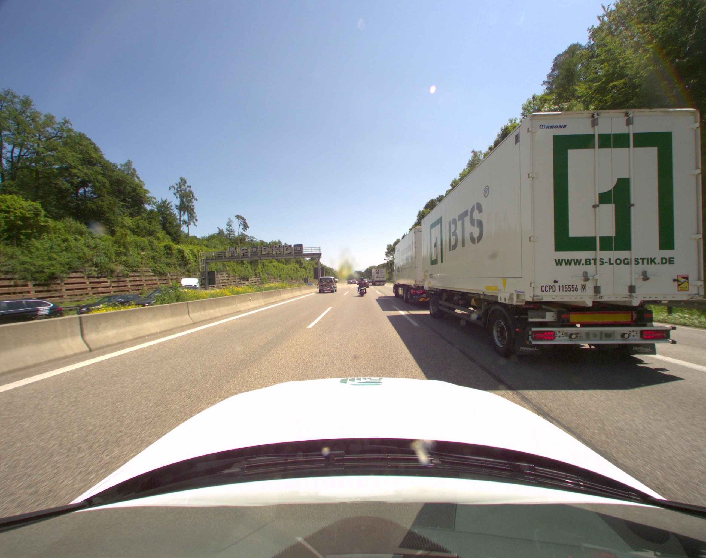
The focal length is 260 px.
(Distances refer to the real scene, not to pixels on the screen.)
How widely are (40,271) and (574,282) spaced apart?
3811 centimetres

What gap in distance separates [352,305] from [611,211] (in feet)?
41.1

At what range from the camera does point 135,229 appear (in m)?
61.7

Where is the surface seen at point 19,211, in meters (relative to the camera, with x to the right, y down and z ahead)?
(-29.32, -5.61, 22.87)

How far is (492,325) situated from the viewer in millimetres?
5453

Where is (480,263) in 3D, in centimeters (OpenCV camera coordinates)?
(269, -31, 578)

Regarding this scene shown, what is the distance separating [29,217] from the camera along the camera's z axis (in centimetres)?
2329

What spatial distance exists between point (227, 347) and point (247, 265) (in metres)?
68.3

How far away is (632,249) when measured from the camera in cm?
350

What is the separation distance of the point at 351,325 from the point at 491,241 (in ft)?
16.2

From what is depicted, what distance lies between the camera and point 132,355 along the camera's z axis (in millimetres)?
5570

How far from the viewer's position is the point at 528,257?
13.6ft

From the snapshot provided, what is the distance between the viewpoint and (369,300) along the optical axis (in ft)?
58.8

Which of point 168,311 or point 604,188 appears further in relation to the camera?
point 168,311

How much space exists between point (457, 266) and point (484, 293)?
1673 millimetres

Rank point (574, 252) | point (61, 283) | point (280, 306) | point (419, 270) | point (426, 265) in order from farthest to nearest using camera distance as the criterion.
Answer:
point (61, 283) → point (280, 306) → point (419, 270) → point (426, 265) → point (574, 252)

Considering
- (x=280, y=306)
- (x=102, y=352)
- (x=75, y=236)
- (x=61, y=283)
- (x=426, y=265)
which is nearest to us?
(x=102, y=352)

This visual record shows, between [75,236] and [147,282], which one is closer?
[75,236]

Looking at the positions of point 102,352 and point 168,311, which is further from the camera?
point 168,311

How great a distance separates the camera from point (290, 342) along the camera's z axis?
6413mm

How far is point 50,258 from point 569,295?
3893cm

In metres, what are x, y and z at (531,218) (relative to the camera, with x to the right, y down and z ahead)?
(2.66, -0.89, 4.05)

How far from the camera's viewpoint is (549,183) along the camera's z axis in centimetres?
364
